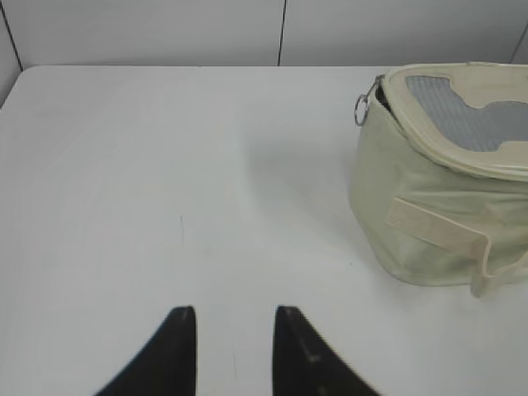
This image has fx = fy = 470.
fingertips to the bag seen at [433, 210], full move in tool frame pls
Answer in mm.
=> Right by 146 mm, down by 44 mm and forward by 217 mm
